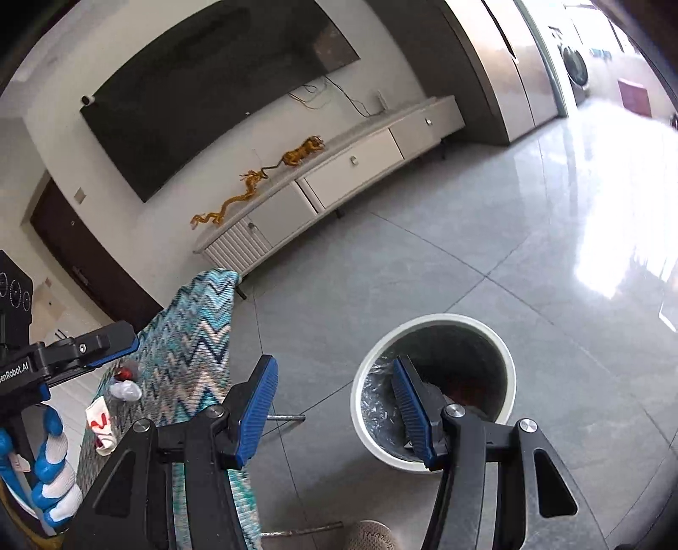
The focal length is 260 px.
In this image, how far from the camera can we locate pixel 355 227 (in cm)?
133.4

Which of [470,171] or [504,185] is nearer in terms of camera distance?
[504,185]

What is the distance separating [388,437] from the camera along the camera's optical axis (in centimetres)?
36.4

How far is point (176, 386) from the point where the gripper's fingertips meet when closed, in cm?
27.7

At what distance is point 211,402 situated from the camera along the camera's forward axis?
24.7 cm

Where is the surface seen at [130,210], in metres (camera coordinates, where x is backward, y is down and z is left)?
(-1.168, -0.517, 1.249)

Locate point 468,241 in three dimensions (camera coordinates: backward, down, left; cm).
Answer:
(-87.4, -20.1, -50.0)

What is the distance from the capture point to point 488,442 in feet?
0.208

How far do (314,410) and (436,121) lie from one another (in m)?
1.665

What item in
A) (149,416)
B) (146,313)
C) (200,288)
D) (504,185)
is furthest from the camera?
(146,313)

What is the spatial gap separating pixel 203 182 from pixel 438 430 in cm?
160.3

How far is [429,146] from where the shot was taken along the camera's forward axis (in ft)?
4.406

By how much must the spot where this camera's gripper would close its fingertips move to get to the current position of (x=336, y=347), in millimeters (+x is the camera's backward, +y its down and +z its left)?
(-731, 140, -4)

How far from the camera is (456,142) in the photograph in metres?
1.509

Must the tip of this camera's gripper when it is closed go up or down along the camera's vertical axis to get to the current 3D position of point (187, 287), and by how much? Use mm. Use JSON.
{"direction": "up", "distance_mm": 53}

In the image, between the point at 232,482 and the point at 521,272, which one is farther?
the point at 521,272

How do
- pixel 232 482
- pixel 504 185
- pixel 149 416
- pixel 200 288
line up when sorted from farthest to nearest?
pixel 504 185
pixel 200 288
pixel 149 416
pixel 232 482

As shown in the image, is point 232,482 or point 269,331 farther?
point 269,331

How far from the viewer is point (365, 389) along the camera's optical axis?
0.408 metres

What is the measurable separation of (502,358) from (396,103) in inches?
71.04

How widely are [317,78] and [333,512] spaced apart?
198.7 cm

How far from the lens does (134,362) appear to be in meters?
0.388

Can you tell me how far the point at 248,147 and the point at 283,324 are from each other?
1035 millimetres

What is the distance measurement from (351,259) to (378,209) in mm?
397

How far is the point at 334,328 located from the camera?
92.8cm

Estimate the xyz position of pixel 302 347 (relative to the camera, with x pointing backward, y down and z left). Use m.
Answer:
(-0.941, 0.195, 0.118)

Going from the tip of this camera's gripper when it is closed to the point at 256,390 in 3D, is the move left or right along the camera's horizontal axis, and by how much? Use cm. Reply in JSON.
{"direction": "left", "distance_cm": 3.1}
